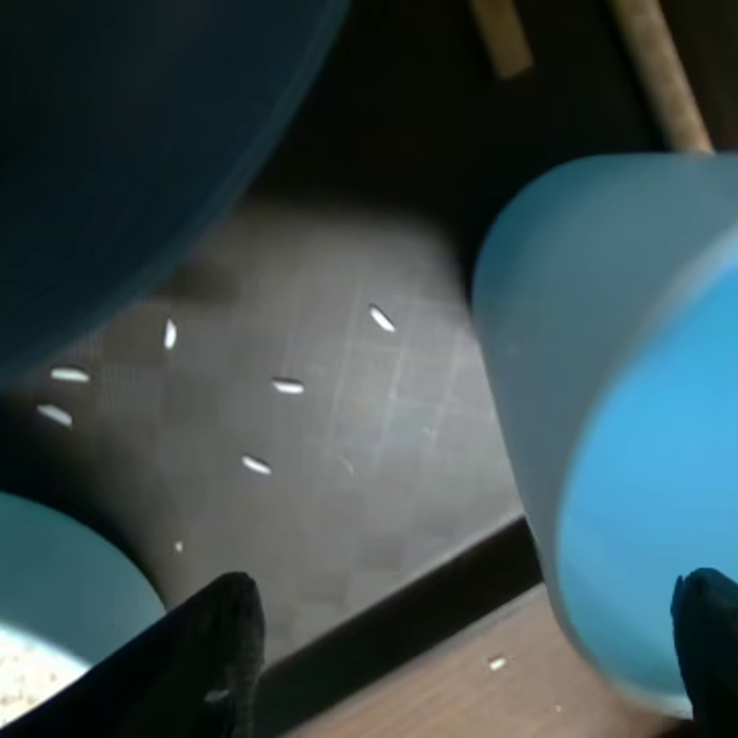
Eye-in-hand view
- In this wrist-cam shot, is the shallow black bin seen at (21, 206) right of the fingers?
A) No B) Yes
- A)
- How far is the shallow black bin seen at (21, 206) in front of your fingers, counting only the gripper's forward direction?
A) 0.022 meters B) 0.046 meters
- B)
